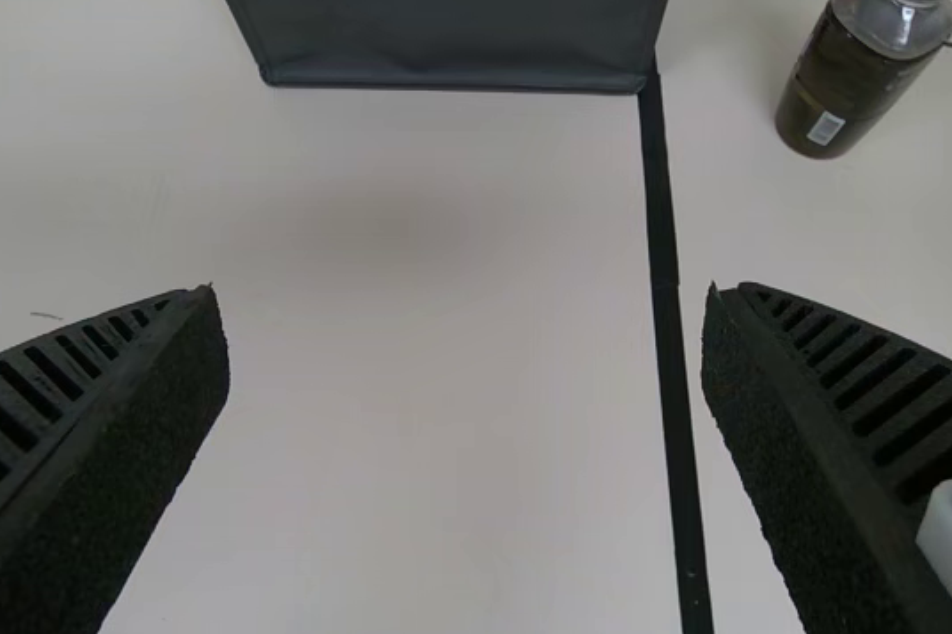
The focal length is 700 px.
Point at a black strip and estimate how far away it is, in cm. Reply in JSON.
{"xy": [652, 135], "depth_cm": 52.2}
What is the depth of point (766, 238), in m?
0.486
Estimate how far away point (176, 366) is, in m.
0.095
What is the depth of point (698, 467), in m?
0.419
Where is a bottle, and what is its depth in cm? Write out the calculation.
Location: (890, 20)
Opposite edges: (830, 3), (915, 76)
Size in the image = √((915 − 830)² + (76 − 3)²) = 112 px
Real size ≈ 6.8 cm
Distance = focal length × real size ÷ size in the image = 700 × 6.8 ÷ 112 = 42.5 cm
